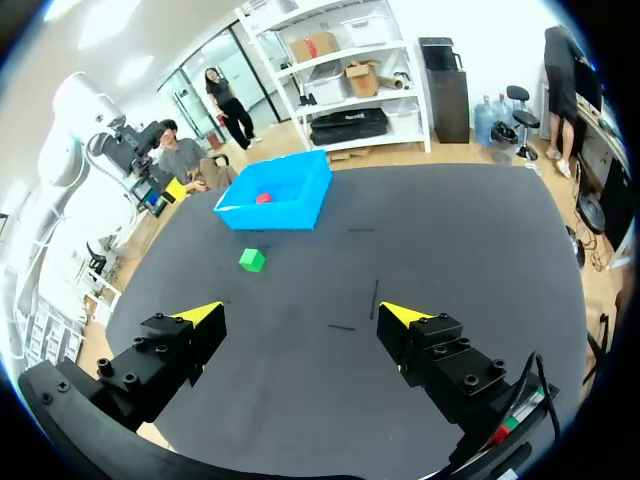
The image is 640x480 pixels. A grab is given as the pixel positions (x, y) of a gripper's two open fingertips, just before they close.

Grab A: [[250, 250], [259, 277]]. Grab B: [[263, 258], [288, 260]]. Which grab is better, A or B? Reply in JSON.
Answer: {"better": "A", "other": "finger_hits_object"}

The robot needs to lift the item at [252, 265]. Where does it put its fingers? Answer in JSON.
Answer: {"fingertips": [[236, 269], [275, 255]]}

